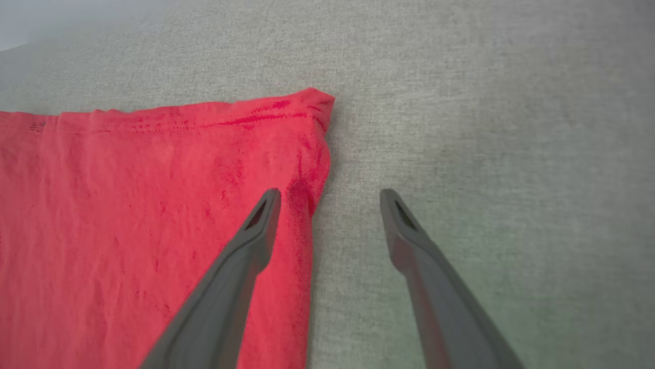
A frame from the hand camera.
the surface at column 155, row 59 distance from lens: 0.205 m.
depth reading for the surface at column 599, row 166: 0.121 m.
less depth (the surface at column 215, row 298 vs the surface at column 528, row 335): The surface at column 215, row 298.
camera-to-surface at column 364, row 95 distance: 0.154 m.
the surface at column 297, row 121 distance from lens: 0.145 m.
